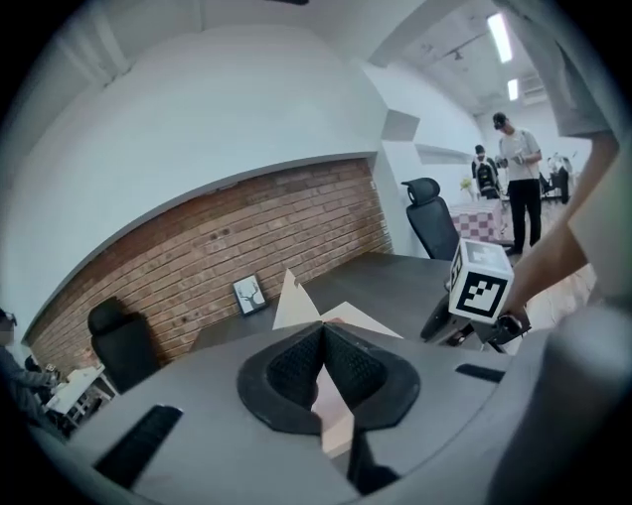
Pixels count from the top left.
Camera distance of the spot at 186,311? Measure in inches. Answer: Maybe 25.8 in.
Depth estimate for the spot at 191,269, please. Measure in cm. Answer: 66.1 cm, roughly.
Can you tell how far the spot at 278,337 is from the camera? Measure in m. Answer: Its depth is about 0.082 m.
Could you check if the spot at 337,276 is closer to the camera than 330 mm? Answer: No
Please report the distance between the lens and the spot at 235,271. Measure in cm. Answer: I'd estimate 74.4 cm.
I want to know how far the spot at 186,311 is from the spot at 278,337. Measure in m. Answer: The distance is about 0.949 m.
